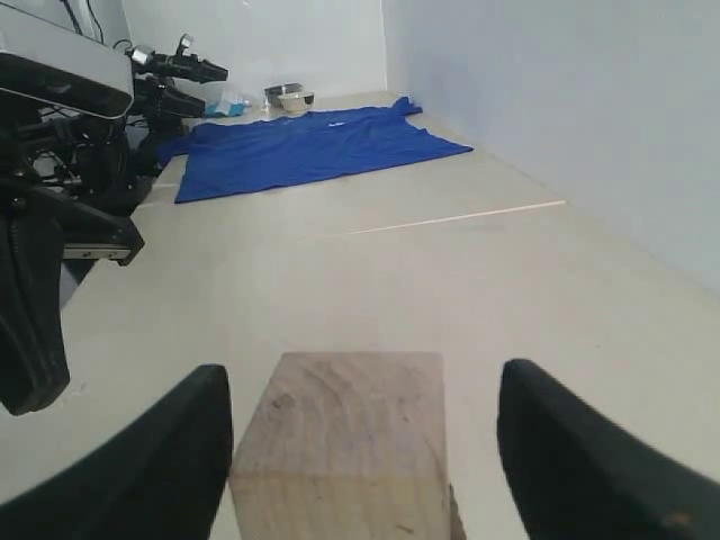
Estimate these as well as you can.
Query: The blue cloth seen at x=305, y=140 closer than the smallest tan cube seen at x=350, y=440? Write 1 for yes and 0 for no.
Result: 0
